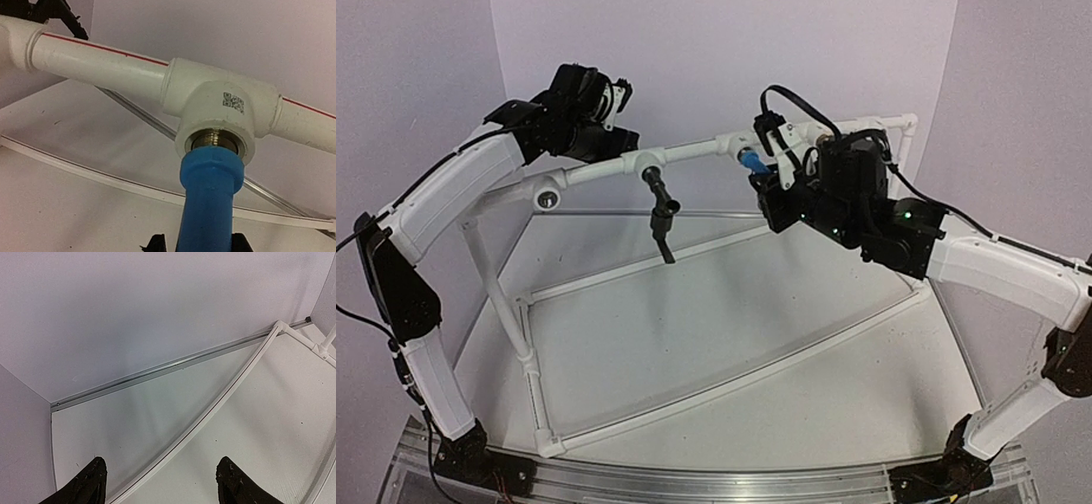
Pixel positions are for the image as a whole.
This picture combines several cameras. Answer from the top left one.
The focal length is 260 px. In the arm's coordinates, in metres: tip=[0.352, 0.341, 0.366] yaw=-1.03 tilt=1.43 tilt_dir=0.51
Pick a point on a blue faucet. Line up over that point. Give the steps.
Blue faucet: pixel (208, 219)
Spot straight below the gripper: (204, 243)
Gap right in the picture ≈ -0.004 m
Gap up in the picture ≈ -0.001 m
Picture right, in the arm's axes = (cos(yaw), sin(yaw)) = (cos(-1.03), sin(-1.03)) = (0.515, -0.857)
Picture up, in the arm's axes = (-sin(yaw), cos(yaw)) = (0.857, 0.515)
Move = gap right × picture right + gap up × picture up = -0.004 × (0.515, -0.857) + (-0.001) × (0.857, 0.515) = (-0.003, 0.003) m
New position = tip + move = (0.352, 0.341) + (-0.003, 0.003) = (0.349, 0.344) m
Distance to move = √((-0.003)² + 0.003²) = 0.004 m
Lined up before the move (within 0.02 m)? 0.004 < 0.02, so yes
